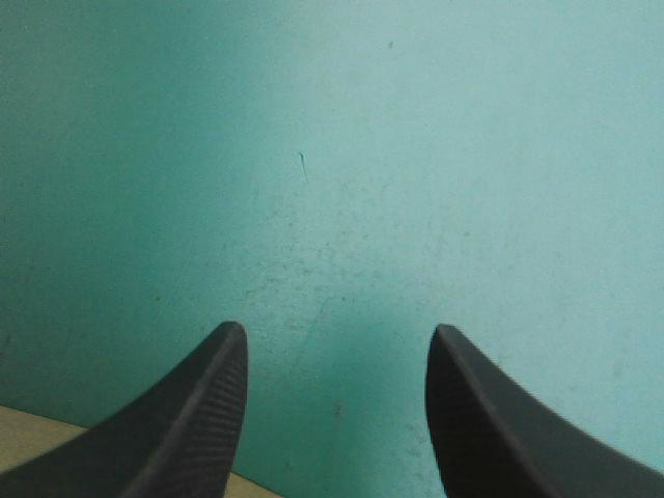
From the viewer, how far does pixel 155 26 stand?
12.76 inches

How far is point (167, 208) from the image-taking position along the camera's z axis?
305 mm

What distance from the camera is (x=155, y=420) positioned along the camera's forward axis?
0.078m

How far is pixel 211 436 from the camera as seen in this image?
0.092 m

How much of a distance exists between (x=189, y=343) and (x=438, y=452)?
210 mm

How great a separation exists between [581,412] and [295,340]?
155 mm

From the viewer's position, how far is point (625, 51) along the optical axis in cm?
29.9

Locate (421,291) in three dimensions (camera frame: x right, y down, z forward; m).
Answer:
(0.051, 0.037, 0.287)

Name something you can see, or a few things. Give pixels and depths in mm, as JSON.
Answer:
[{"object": "table", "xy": [415, 156], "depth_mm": 299}]

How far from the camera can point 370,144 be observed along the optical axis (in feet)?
0.991

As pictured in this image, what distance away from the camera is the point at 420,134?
30.1 cm

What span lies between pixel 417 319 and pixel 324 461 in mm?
91

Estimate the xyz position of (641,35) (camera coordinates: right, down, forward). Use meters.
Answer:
(0.180, -0.110, 0.300)

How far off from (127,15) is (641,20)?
0.311 metres

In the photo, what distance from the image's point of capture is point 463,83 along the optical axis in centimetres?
30.3
